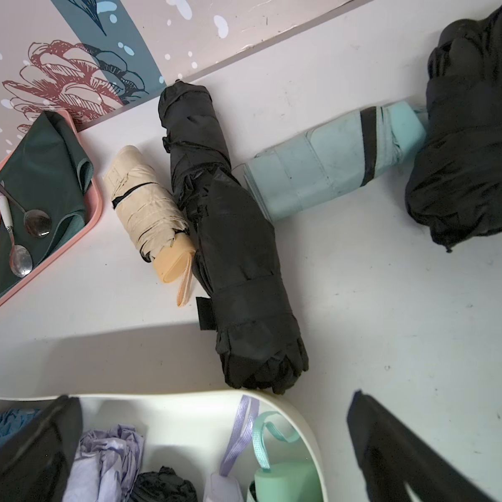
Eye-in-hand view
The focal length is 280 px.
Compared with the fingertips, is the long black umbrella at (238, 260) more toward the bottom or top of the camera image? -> Top
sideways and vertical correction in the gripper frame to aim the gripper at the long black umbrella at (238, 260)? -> 2.1 cm right / 2.6 cm down
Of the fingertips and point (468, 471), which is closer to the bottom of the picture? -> Point (468, 471)
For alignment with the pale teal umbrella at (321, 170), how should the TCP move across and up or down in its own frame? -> 9.9 cm right / 3.2 cm up
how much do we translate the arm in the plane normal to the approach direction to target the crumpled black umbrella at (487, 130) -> 18.4 cm right / 7.0 cm up
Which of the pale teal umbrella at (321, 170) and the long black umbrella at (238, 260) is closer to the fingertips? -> The long black umbrella
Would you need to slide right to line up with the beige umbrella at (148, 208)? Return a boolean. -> False
